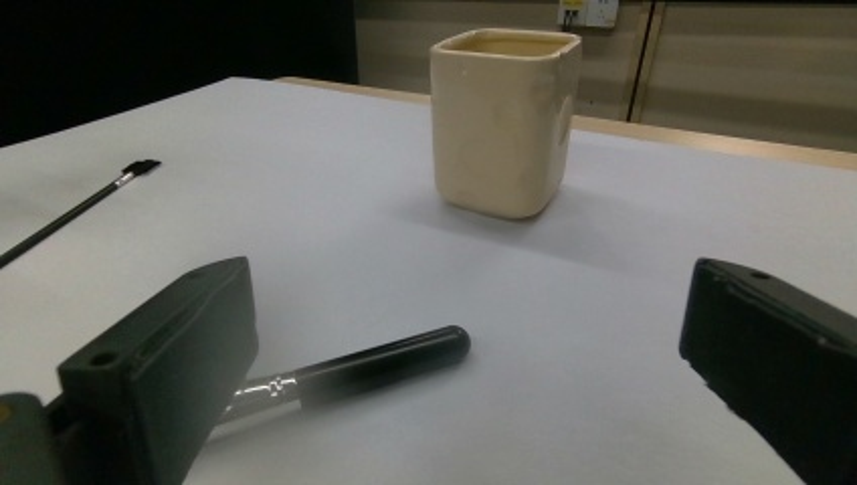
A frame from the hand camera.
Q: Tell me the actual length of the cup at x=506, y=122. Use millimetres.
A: around 135 millimetres
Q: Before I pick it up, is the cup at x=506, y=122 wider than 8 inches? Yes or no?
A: no
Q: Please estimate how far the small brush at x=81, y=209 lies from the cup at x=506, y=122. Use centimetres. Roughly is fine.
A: around 33 centimetres
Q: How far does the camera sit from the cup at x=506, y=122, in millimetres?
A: around 260 millimetres
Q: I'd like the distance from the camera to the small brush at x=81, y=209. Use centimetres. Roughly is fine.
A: around 34 centimetres
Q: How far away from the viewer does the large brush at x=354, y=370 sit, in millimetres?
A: around 188 millimetres
